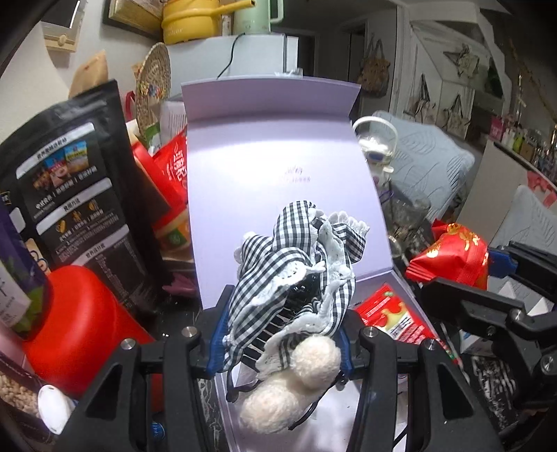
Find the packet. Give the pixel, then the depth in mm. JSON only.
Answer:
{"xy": [452, 257], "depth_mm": 73}

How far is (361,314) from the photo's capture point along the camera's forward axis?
0.190 metres

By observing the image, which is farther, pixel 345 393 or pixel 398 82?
pixel 398 82

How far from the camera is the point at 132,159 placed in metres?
0.152

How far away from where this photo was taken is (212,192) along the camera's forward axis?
0.211 meters

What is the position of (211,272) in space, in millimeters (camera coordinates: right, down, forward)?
(-63, 37, 197)

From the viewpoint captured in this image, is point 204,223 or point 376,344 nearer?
point 376,344

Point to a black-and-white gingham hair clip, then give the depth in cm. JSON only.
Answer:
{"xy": [295, 272], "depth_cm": 7.8}

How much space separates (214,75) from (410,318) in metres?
0.878

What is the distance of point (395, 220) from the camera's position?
0.284 meters

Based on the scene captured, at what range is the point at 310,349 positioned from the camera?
0.061 metres

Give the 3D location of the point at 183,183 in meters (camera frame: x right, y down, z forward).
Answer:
(-0.137, -0.075, 0.283)

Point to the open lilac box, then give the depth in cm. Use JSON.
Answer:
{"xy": [279, 166], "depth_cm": 23.0}

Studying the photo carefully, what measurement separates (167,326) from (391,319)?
262 millimetres

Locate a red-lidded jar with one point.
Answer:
(80,320)

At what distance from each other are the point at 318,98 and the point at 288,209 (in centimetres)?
21.3

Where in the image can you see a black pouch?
[72,190]

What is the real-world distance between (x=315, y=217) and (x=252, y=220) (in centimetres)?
11.7

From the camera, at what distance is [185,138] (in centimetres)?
31.6

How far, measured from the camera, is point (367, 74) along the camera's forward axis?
1525 millimetres

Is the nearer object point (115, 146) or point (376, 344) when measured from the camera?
point (376, 344)

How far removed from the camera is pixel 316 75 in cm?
283.5
